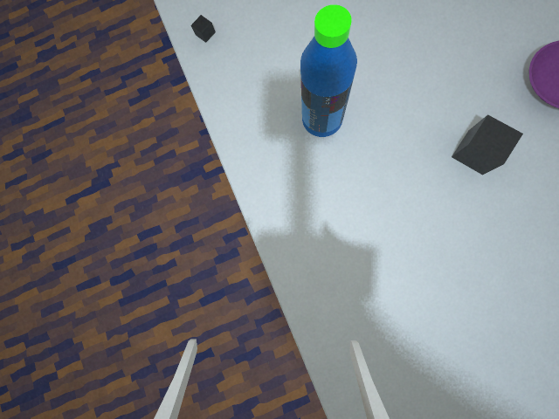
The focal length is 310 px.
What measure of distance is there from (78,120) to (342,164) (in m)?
1.473

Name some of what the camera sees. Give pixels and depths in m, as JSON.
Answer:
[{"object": "bottle", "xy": [327, 72], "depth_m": 0.286}, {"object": "block", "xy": [486, 145], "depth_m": 0.353}]

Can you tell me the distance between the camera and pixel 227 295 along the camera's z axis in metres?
1.227

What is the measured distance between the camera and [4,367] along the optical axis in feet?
4.115

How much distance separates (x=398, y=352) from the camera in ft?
1.192

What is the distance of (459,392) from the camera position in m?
0.351

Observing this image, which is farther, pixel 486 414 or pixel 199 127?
pixel 199 127

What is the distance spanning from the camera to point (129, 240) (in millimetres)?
1301

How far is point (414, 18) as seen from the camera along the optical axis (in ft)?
1.428

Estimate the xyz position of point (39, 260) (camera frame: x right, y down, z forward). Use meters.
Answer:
(-1.026, 0.219, 1.321)

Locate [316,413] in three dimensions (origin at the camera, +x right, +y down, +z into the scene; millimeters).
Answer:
(135, 744, 1126)

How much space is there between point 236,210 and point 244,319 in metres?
0.435

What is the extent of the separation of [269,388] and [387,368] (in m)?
0.943

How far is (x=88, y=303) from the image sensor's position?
1.270m

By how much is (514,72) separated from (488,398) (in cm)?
40.7

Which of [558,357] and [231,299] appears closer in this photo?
[558,357]

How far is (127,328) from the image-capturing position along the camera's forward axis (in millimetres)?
1239

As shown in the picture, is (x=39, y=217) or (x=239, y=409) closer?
(x=239, y=409)
